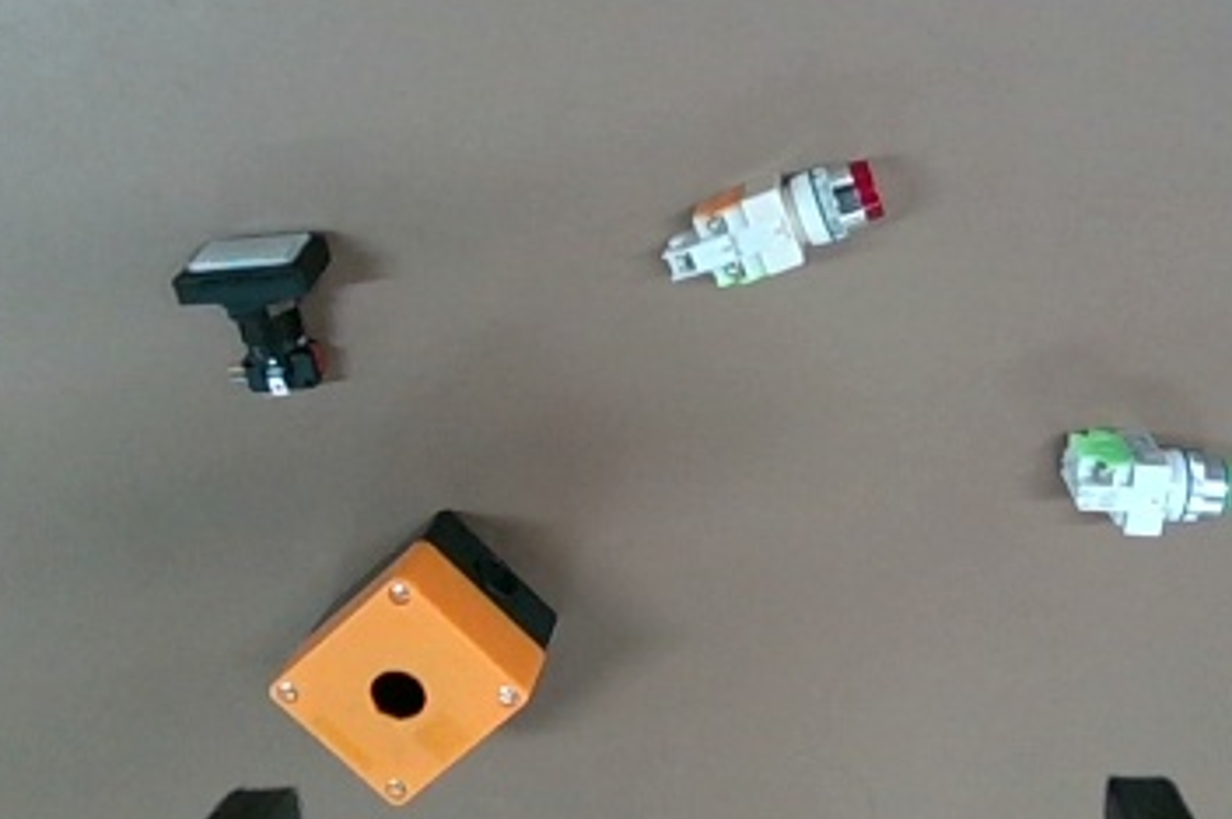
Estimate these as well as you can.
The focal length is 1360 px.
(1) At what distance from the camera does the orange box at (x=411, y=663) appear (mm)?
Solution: 523 mm
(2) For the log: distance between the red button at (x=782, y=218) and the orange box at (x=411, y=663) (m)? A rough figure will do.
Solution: 0.22 m
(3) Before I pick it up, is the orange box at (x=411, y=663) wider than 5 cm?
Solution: yes
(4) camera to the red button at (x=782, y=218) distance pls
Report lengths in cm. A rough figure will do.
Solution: 50 cm
